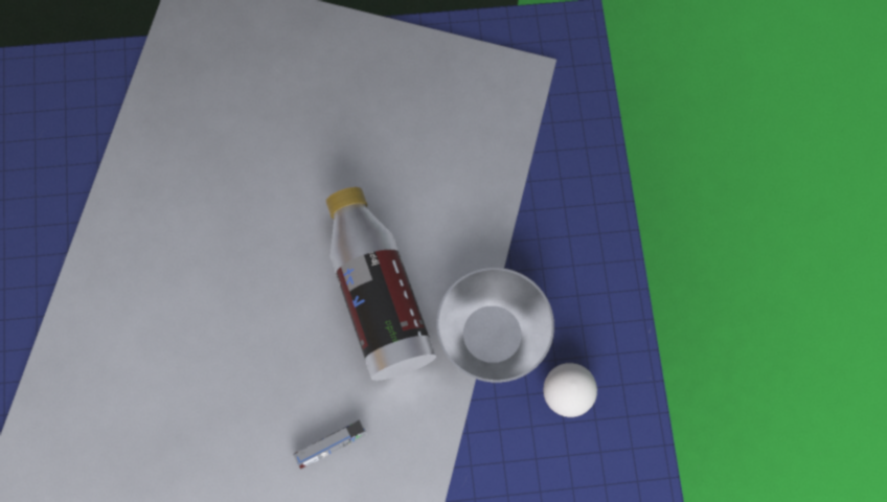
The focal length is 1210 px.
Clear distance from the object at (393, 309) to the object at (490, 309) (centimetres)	0.6 centimetres
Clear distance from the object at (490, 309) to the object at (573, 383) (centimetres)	1.4 centimetres
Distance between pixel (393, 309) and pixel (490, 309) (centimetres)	8.9 centimetres
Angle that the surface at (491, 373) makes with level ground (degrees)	58°
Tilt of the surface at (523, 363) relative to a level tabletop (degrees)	58°
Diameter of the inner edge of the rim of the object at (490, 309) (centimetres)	8.4 centimetres
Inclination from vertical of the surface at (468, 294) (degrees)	32°
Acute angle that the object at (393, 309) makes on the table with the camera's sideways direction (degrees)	71°
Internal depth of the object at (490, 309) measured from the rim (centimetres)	3.2 centimetres
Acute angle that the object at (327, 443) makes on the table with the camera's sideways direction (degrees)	28°
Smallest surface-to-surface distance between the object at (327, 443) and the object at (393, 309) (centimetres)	3.1 centimetres
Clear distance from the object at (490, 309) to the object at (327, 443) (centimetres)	8.0 centimetres
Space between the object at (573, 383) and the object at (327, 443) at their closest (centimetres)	13.5 centimetres
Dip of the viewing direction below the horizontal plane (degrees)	73°
